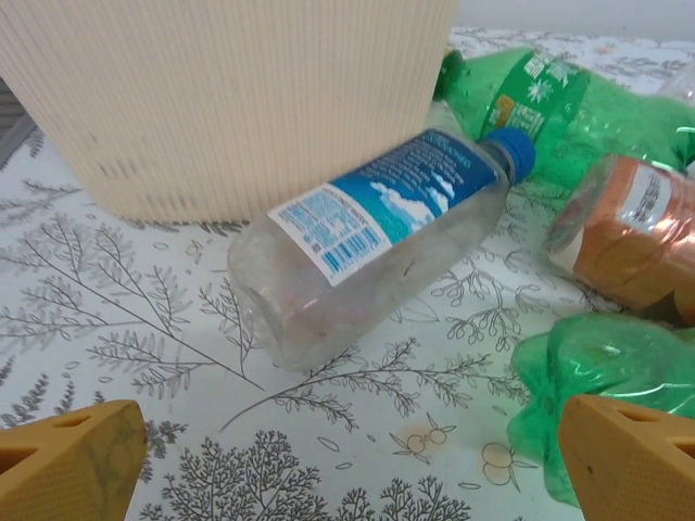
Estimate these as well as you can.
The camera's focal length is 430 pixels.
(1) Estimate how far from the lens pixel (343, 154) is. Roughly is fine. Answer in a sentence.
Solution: In this image, the depth of pixel (343, 154) is roughly 0.20 m.
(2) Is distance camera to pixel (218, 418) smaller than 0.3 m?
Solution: yep
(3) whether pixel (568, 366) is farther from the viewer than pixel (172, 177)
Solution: nope
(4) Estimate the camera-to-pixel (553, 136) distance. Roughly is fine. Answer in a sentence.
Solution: Pixel (553, 136) is at a depth of 0.22 m.
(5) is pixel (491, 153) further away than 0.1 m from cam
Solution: yep
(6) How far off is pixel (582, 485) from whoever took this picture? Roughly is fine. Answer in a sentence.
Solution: The distance between the lens and pixel (582, 485) is 0.09 m.
